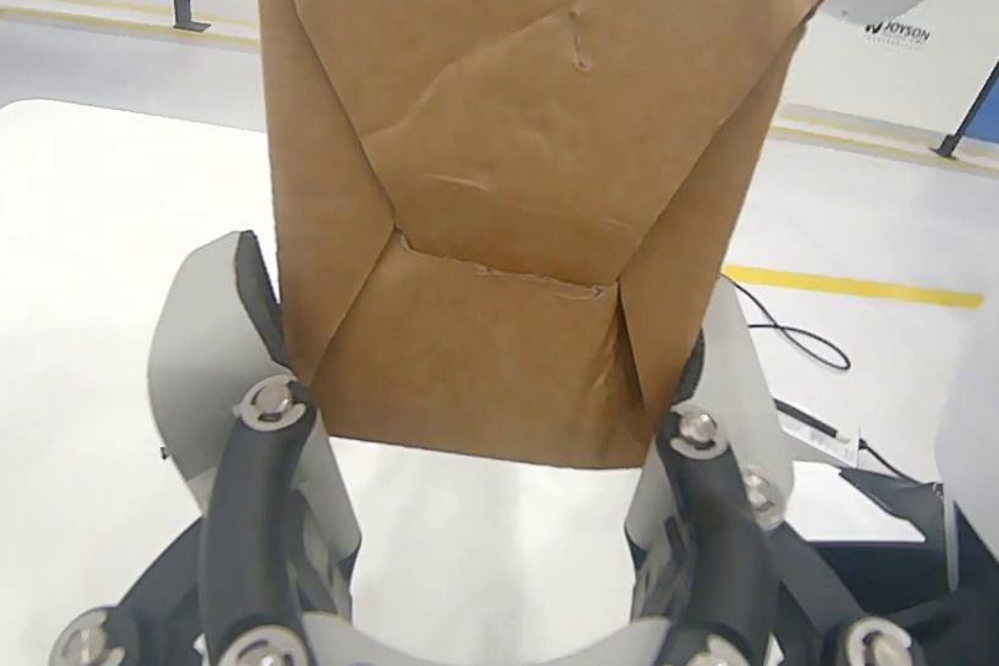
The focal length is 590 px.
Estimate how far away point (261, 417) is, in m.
0.082
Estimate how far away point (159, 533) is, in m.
0.271
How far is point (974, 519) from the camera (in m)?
0.358
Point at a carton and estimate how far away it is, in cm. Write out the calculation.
Position in the image: (509, 140)
Opposite edges: (269, 157), (738, 216)
Size in the image = √((738 − 269)² + (216 − 157)²) = 473 px
Physical size ≈ 7.4 cm
Depth = focal length × physical size ÷ size in the image = 590 × 7.4 ÷ 473 = 9.2 cm
